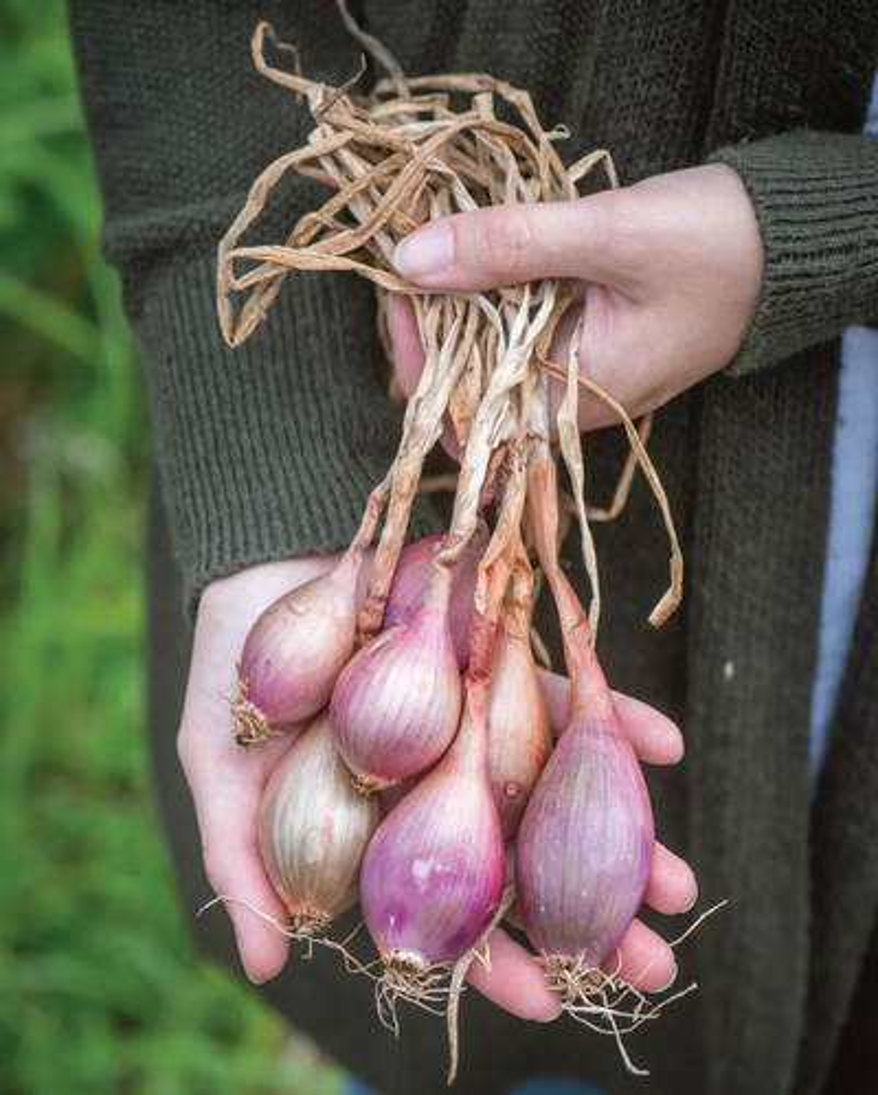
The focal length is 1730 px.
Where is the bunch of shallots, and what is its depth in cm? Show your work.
Position in the image: (448, 586)
Endpoints: (352, 25), (440, 990)
Apparent size = sqrt((440 - 352)**2 + (990 - 25)**2) = 969 px
Actual size ~ 29.0 cm
Depth = focal length * actual size / apparent size = 1730 * 29.0 / 969 = 51.8 cm
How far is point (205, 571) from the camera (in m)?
0.569
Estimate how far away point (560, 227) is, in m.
0.514
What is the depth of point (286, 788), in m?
0.517
